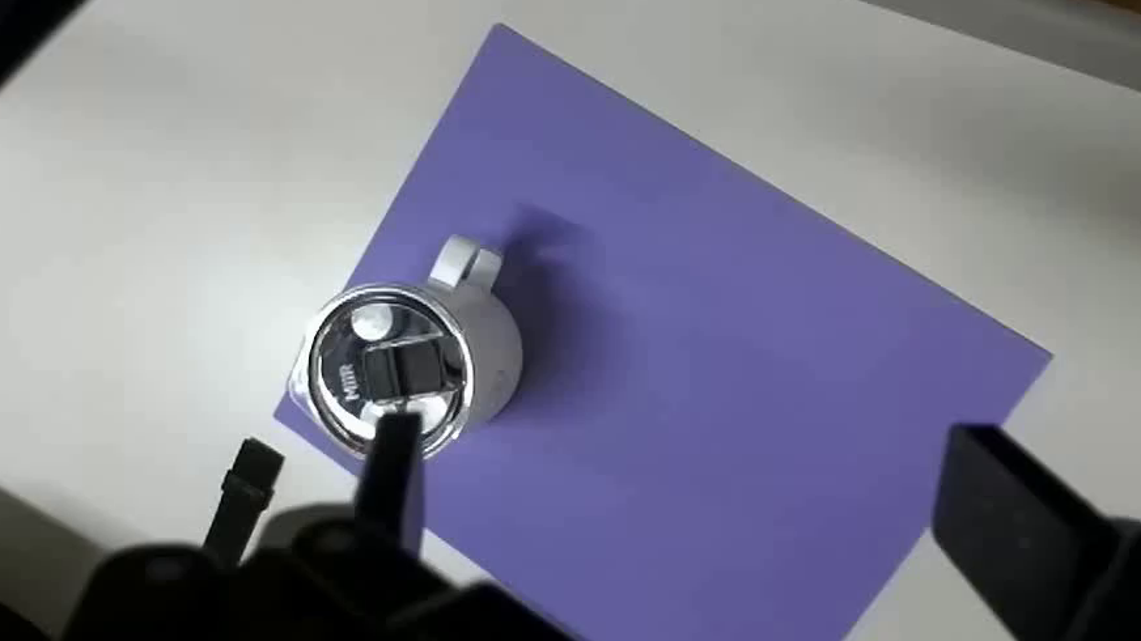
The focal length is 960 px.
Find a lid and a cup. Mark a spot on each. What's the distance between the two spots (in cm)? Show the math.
Lid: pixel (359, 361), depth: about 44.5 cm
Cup: pixel (497, 357), depth: about 46.8 cm
Gap across the image: about 6.4 cm
Depth gap = 46.8 - 44.5 = 2.3 cm
Total distance = sqrt(gap across the image^2 + depth gap^2) = sqrt(6.4^2 + 2.3^2) = 6.8 cm
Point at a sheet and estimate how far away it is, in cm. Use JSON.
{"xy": [711, 314], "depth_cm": 50.1}
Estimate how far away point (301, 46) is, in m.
0.546
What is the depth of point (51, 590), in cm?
62.5
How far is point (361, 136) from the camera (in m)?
0.542
